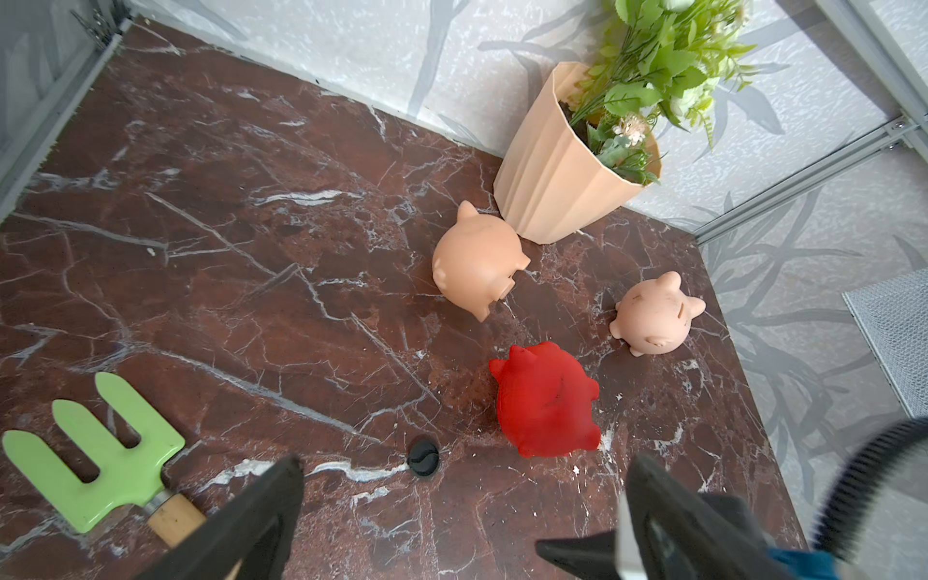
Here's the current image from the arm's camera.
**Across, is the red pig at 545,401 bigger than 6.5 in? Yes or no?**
no

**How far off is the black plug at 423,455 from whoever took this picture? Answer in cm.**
~34.5 cm

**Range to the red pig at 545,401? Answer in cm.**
~33.2 cm

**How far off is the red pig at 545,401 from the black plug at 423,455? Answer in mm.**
~139 mm

